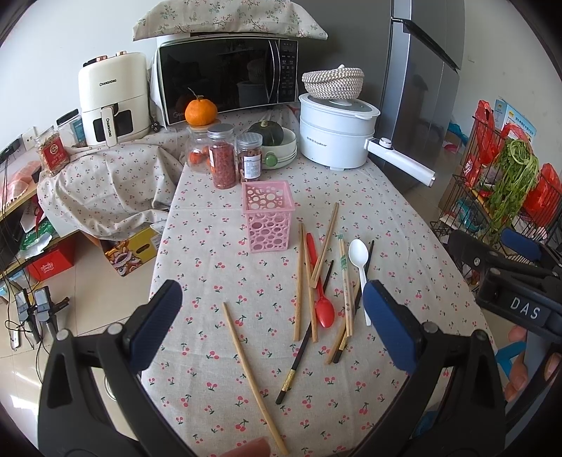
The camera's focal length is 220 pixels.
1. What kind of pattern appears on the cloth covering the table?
The pale cloth bears a pattern of small, scattered dark and reddish marks.
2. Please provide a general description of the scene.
The scene shows a cloth-covered table in a kitchen area, with chopsticks, spoons and other utensils spread around a pink perforated basket. Behind them stand jars, white appliances, a black microwave and a tall grey refrigerator, while a wire rack holding bags and greenery is on the right. Black gripper parts occupy the lower portion and right side of the view.
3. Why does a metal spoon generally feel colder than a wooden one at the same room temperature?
Metal conducts heat away from the skin more quickly than wood does.
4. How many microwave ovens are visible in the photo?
There is one microwave oven visible.
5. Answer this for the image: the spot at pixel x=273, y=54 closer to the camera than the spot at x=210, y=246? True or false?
False.
